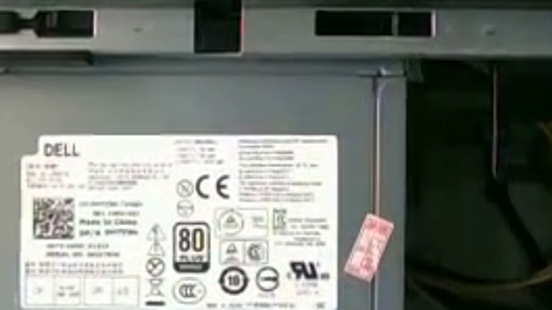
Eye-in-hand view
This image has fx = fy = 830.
Question: To grasp the white label near (138, 223), what opening width is needed, in inches? Tell me briefly.
Answer: It measures about 1.7 inches.

Question: Check the length of the white label near (138, 223). In inches, please. Tell me briefly.
Answer: I'd say 3.0 inches.

